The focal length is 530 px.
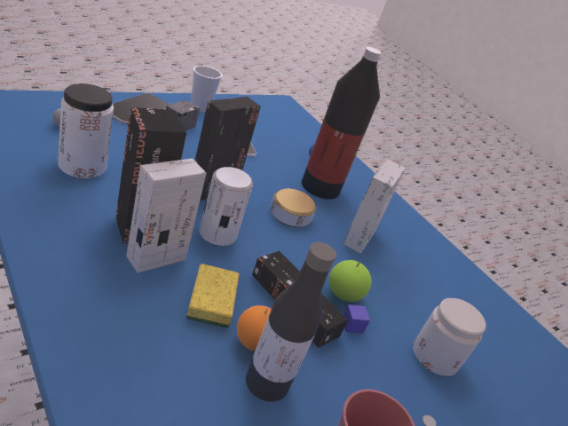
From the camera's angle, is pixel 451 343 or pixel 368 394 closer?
pixel 368 394

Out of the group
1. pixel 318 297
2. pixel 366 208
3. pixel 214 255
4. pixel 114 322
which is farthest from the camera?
pixel 366 208

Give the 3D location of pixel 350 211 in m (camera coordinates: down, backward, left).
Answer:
(-0.003, -1.114, -0.138)

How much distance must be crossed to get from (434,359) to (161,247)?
43.7cm

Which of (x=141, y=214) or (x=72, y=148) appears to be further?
(x=72, y=148)

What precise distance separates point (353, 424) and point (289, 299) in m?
0.184

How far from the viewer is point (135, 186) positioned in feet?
2.566

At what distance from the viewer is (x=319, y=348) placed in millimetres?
782

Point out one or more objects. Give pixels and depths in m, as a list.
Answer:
- can [293,208]: 0.998 m
- box [164,213]: 0.757 m
- block [356,319]: 0.811 m

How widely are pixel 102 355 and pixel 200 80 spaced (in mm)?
747

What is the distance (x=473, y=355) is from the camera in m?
0.865

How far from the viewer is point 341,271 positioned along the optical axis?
33.63 inches

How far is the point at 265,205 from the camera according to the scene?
104.3 cm

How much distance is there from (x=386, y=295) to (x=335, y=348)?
0.179 meters

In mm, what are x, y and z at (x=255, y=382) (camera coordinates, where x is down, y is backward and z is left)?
(214, -676, 36)

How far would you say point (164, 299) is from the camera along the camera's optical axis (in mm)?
773

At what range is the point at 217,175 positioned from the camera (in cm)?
85.0

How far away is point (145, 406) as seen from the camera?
2.068 ft
